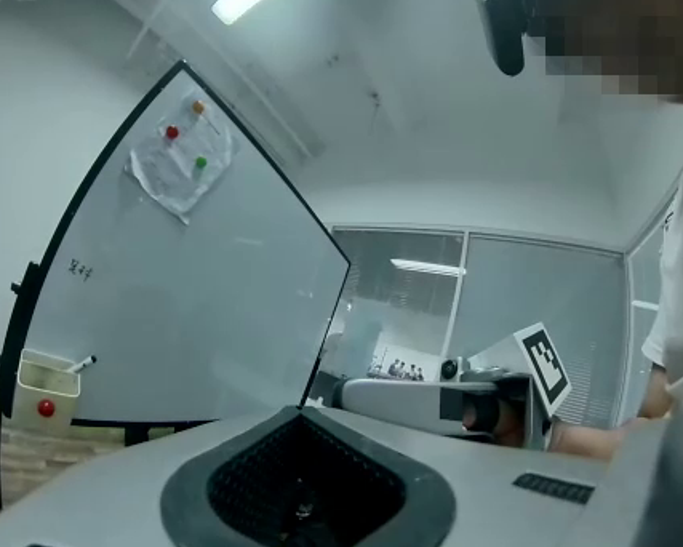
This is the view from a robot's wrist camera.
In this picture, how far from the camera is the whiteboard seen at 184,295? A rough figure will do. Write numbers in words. fifty-four centimetres
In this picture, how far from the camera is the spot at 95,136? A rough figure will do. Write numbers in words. one hundred twenty-three centimetres
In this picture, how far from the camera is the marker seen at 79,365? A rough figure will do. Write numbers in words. twenty-seven centimetres
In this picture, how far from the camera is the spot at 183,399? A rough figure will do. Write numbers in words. fifty-five centimetres
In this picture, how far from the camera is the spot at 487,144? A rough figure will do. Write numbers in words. two hundred seven centimetres
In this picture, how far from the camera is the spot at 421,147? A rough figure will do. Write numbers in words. two hundred thirty-six centimetres
